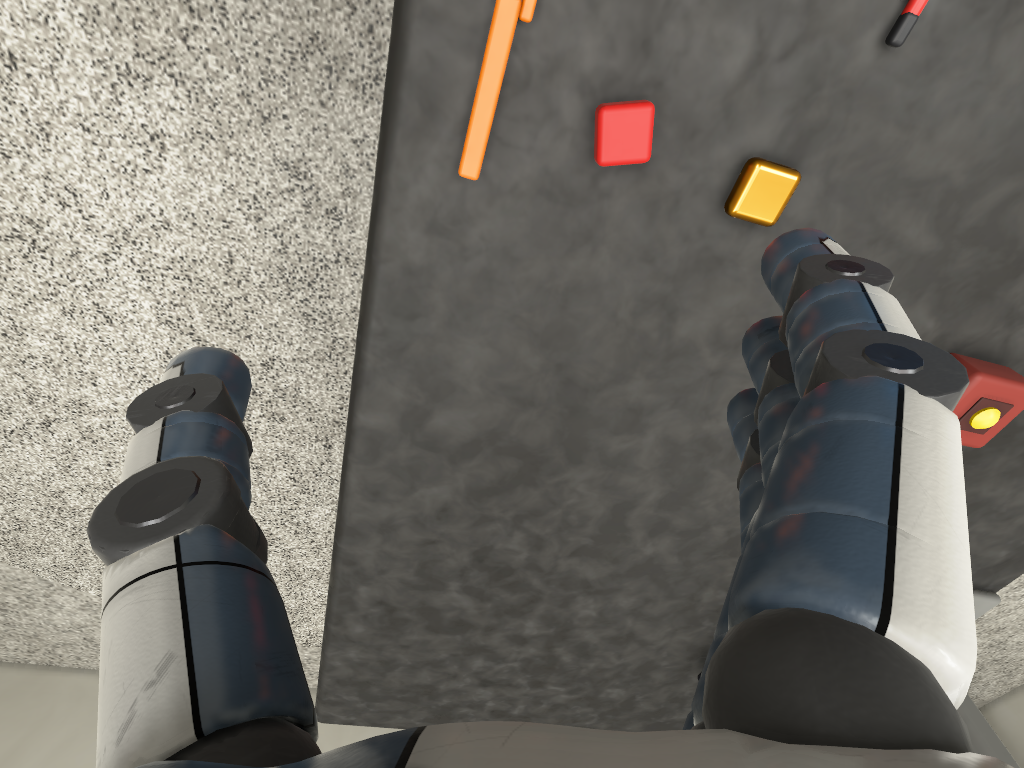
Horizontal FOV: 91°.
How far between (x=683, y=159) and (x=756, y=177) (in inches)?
2.43

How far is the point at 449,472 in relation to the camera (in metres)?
0.638

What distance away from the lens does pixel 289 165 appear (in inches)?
45.02

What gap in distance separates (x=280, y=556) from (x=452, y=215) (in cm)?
193.0

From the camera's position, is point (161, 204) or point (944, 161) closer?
point (944, 161)

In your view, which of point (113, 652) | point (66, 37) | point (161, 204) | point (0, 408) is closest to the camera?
point (113, 652)

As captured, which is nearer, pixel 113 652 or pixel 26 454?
pixel 113 652

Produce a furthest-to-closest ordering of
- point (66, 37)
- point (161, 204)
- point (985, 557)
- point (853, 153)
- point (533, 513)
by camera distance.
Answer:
1. point (161, 204)
2. point (66, 37)
3. point (985, 557)
4. point (533, 513)
5. point (853, 153)

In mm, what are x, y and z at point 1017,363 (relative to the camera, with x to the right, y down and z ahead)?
(572, -23, 568)

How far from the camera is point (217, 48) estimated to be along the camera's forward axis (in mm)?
1012

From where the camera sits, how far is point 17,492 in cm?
171.8

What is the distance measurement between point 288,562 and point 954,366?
226.0cm

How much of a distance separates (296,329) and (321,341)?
2.83 inches

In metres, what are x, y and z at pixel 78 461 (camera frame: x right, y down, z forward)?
(-1.421, 0.254, 1.645)

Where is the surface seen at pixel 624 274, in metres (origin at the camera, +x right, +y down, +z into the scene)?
(0.110, -0.107, 0.489)

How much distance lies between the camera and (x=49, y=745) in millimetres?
2174

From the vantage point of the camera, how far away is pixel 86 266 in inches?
49.80

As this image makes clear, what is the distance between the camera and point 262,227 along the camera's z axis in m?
1.223

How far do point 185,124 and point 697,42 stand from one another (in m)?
1.146

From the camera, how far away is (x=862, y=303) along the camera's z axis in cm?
8.4

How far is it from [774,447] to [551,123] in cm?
38.6

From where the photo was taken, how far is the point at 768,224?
44.6 centimetres
